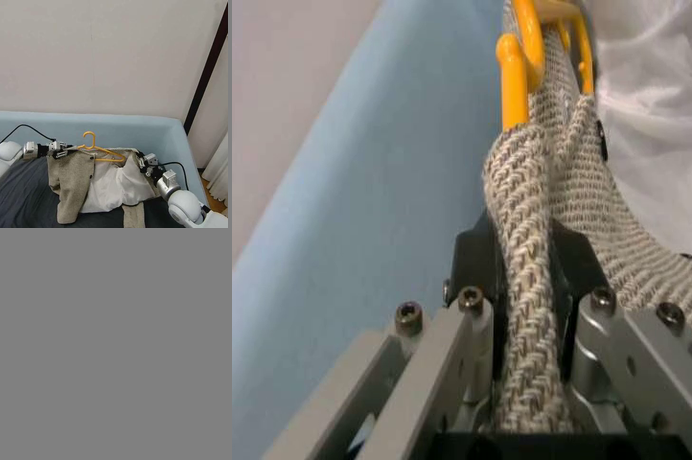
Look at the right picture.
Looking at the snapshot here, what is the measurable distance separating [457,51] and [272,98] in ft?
1.14

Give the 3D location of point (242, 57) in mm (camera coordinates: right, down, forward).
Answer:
(-322, -191, 480)

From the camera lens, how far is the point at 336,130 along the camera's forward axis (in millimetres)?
467

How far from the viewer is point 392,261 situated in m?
0.49

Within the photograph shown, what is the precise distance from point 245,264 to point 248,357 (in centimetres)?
10.0

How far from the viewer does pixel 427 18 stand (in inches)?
23.80

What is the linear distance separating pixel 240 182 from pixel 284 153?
7.1cm

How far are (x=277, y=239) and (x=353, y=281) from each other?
0.10 meters

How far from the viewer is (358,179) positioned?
46.7 centimetres

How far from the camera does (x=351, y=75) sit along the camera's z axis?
50.5 centimetres

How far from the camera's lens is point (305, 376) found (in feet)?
1.29

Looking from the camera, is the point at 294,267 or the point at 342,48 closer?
the point at 294,267

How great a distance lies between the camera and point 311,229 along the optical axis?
42.1 centimetres

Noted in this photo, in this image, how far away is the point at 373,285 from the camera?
1.515ft

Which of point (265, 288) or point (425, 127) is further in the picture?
point (425, 127)

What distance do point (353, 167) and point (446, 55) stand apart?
0.921ft

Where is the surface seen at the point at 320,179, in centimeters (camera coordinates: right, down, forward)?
(-19.3, -5.2, 44.1)

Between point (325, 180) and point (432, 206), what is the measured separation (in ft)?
0.58

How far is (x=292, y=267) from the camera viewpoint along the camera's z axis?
0.40 m

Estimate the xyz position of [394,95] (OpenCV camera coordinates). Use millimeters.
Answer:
(-112, -168, 528)
